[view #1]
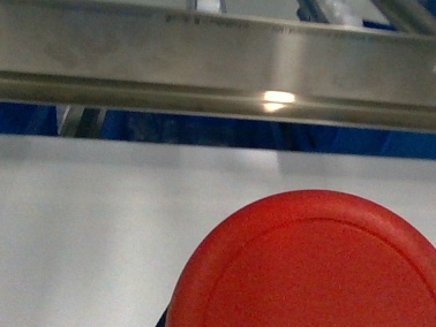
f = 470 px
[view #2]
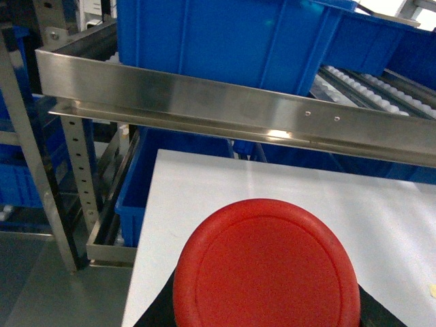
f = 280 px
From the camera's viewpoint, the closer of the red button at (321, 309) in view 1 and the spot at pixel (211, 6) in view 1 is the red button at (321, 309) in view 1.
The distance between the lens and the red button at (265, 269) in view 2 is 6.7 cm.
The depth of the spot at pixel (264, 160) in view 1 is 50.6 cm.
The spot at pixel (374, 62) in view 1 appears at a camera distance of 39.3 cm.
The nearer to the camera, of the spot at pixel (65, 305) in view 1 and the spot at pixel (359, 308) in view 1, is the spot at pixel (359, 308) in view 1.
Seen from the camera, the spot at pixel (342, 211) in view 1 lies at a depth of 6.7 cm.
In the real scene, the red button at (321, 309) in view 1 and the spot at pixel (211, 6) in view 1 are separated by 42.4 cm, point to point.
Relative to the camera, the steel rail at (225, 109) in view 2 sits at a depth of 46.3 cm.
